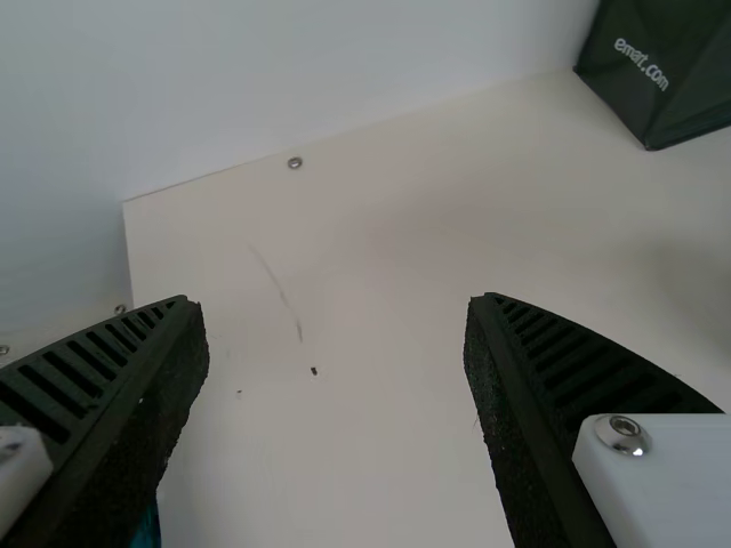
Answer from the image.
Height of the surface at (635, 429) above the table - 0.260 meters
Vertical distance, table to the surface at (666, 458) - 0.263 meters
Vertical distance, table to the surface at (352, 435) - 0.000 meters
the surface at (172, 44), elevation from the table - 0.134 meters
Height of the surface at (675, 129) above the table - 0.016 meters
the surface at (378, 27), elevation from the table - 0.101 meters
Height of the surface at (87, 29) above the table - 0.158 meters
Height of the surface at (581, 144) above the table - 0.000 meters
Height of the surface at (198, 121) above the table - 0.064 meters
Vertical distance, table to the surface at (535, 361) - 0.242 meters
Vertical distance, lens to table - 0.333 meters
